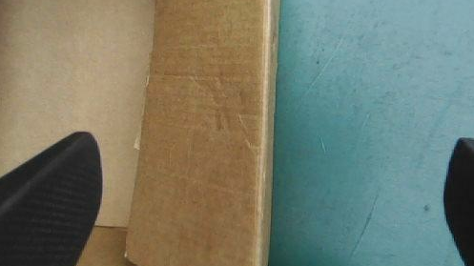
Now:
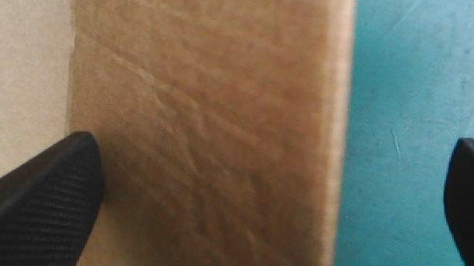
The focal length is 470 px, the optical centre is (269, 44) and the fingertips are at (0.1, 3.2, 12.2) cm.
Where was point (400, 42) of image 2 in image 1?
[320, 87]
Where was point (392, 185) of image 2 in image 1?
[323, 172]
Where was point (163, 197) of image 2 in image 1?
[201, 125]
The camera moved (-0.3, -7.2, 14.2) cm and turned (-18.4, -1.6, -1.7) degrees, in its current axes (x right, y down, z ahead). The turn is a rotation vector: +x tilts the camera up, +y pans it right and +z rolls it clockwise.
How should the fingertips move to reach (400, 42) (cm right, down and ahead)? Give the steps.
Match in image 1: (320, 87)
Lens distortion: small
With the camera's turn undone = (320, 87) rotated by (18.4, 1.6, 1.7) degrees = (336, -64)
Shift in y = -64 - 42 = -106 px
Pixels from centre = -64 - 44 = -108 px
Depth = (focal length * move down - pixels from centre * move ahead) / shift = (470 * (-7.2) - (-108) * 14.2) / (-106) = (-3384 - (-1533.6)) / (-106) = -1850.4 / (-106) = 17.5 cm
Right of the camera = (x - centre x) * depth / focal length = (400 - 269) * 17.5 / 470 = 4.9 cm
Down from the camera = (y - centre y) * depth / focal length = (42 - 44) * 17.5 / 470 = -0.1 cm
From the fingertips = (right, down, depth) - fingertips = (4.9, -0.1, 17.5) - (0.1, 3.2, 12.2) = (4.8, -3.3, 5.3) cm
Between the fingers? no
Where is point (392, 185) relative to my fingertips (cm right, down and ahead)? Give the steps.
Match in image 1: (323, 172)
Lens distortion: small
With the camera's turn undone = (323, 172) rotated by (18.4, 1.6, 1.7) degrees = (333, 20)
Shift in y = 20 - 185 = -165 px
Pixels from centre = 20 - 44 = -24 px
Depth = (focal length * move down - pixels from centre * move ahead) / shift = (470 * (-7.2) - (-24) * 14.2) / (-165) = (-3384 - (-340.8)) / (-165) = -3043.2 / (-165) = 18.4 cm
Right of the camera = (x - centre x) * depth / focal length = (392 - 269) * 18.4 / 470 = 4.8 cm
Down from the camera = (y - centre y) * depth / focal length = (185 - 44) * 18.4 / 470 = 5.5 cm
From the fingertips = (right, down, depth) - fingertips = (4.8, 5.5, 18.4) - (0.1, 3.2, 12.2) = (4.7, 2.3, 6.2) cm
Between the fingers? no
